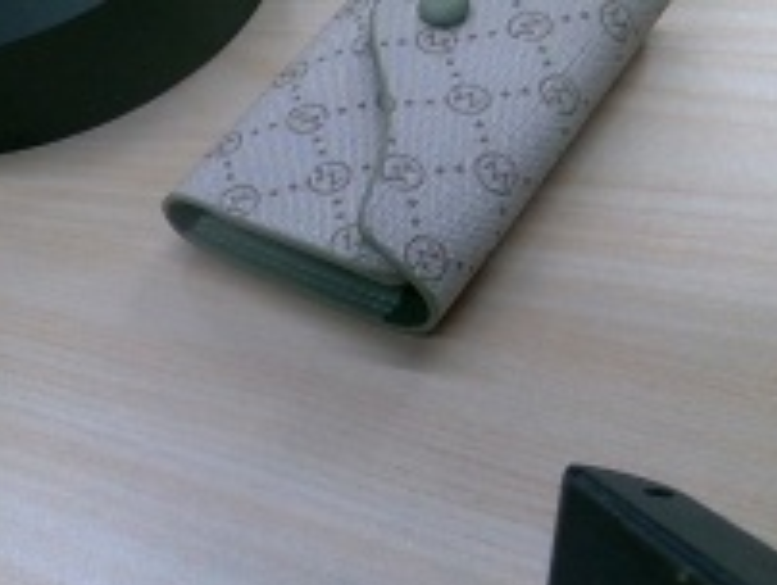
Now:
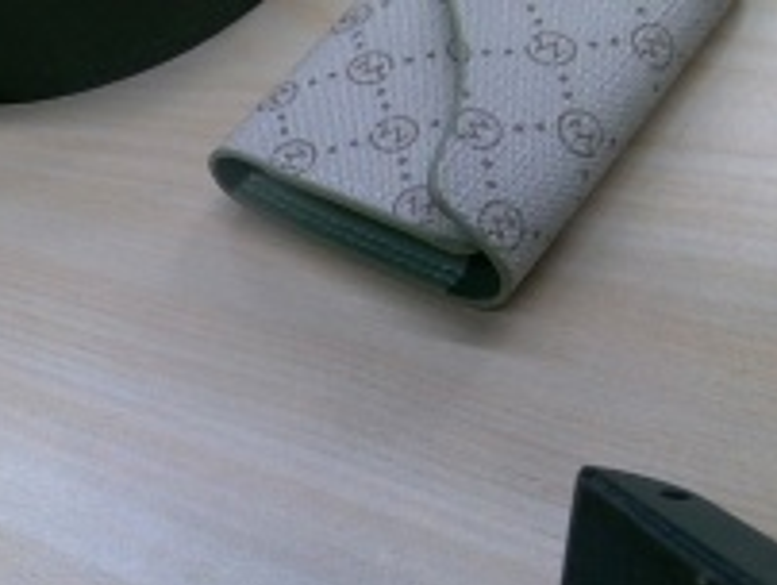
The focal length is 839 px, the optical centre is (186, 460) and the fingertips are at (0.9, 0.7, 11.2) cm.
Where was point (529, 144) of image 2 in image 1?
[449, 184]
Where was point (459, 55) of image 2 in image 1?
[386, 106]
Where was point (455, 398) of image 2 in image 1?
[393, 418]
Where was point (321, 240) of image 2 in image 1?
[267, 275]
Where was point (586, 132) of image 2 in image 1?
[502, 173]
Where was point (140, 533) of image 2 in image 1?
[103, 552]
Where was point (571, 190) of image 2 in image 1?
[489, 225]
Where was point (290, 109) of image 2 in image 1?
[235, 157]
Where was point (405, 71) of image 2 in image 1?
[339, 120]
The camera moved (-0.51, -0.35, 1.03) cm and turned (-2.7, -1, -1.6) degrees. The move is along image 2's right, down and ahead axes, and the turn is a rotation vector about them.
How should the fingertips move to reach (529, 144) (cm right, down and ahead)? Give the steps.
In image 1: (449, 184)
Lens distortion: small
Corrected for the turn = (449, 184) rotated by (2.7, 1, 1.6) degrees = (478, 146)
Shift in x = 478 − 529 = -51 px
Pixels from centre = 478 − 186 = 292 px
Depth = (focal length × move right − pixels from centre × move ahead) / shift = (839 × (-0.51) − 292 × 1.03) / (-51) = (-427.89 − 300.76) / (-51) = -728.65 / (-51) = 14.3 cm
Right of the camera = (x − centre x) × depth / focal length = (529 − 186) × 14.3 / 839 = 5.8 cm
Down from the camera = (y − centre y) × depth / focal length = (144 − 460) × 14.3 / 839 = -5.4 cm
From the fingertips = (right, down, depth) − fingertips = (5.8, -5.4, 14.3) − (0.9, 0.7, 11.2) = (4.9, -6.1, 3.1) cm
Between the fingers? no
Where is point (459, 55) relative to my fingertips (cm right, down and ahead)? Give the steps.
In image 1: (386, 106)
Lens distortion: small
Corrected for the turn = (386, 106) rotated by (2.7, 1, 1.6) degrees = (417, 63)
Shift in x = 417 − 459 = -42 px
Pixels from centre = 417 − 186 = 231 px
Depth = (focal length × move right − pixels from centre × move ahead) / shift = (839 × (-0.51) − 231 × 1.03) / (-42) = (-427.89 − 237.93) / (-42) = -665.82 / (-42) = 15.9 cm
Right of the camera = (x − centre x) × depth / focal length = (459 − 186) × 15.9 / 839 = 5.2 cm
Down from the camera = (y − centre y) × depth / focal length = (55 − 460) × 15.9 / 839 = -7.7 cm
From the fingertips = (right, down, depth) − fingertips = (5.2, -7.7, 15.9) − (0.9, 0.7, 11.2) = (4.3, -8.4, 4.7) cm
Between the fingers? no
